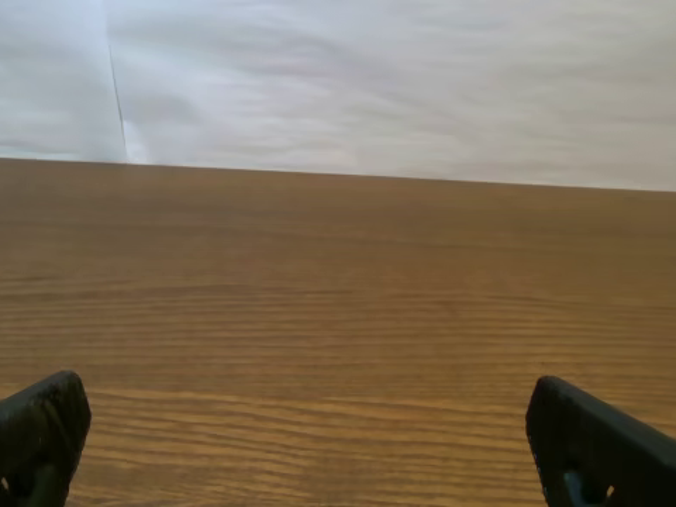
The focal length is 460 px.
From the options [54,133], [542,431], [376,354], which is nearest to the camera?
[542,431]

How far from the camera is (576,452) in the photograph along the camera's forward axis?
8.3 cm

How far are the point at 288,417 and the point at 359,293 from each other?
148 mm

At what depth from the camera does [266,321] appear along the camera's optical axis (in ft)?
1.215

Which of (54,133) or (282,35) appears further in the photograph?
(54,133)

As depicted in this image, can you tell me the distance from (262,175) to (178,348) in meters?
0.331

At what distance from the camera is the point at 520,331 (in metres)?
0.391

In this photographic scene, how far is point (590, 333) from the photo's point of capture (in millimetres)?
399

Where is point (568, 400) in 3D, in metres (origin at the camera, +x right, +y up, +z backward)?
(0.042, -0.027, -0.087)

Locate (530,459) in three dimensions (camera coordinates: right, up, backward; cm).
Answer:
(11.7, -12.7, -28.9)

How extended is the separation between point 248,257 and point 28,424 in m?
0.371

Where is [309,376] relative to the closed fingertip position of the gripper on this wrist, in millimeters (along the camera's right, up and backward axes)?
(-14, -56, -227)

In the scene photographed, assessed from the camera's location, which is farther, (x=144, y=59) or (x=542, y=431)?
(x=144, y=59)

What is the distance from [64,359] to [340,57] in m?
0.437

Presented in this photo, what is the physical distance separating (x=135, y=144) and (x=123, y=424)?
431 mm

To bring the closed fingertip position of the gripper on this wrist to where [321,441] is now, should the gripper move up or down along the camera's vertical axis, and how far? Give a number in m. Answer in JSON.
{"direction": "down", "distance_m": 0.084}

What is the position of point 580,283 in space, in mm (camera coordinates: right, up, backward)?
(234, -30, -463)

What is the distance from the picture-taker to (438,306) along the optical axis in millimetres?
410

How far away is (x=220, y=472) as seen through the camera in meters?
0.257

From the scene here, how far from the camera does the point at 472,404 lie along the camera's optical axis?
320mm

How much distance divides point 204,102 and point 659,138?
595 millimetres

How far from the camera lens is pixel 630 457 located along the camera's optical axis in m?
0.071

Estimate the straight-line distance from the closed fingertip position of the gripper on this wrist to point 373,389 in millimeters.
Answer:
234

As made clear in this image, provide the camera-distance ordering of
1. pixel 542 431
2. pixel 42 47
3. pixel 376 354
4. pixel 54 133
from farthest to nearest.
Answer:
pixel 54 133, pixel 42 47, pixel 376 354, pixel 542 431

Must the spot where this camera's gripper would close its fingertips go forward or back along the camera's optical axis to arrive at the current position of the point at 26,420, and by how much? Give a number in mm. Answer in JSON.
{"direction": "back", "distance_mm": 23}

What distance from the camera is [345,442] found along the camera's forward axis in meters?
0.284

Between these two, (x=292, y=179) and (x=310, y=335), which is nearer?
(x=310, y=335)
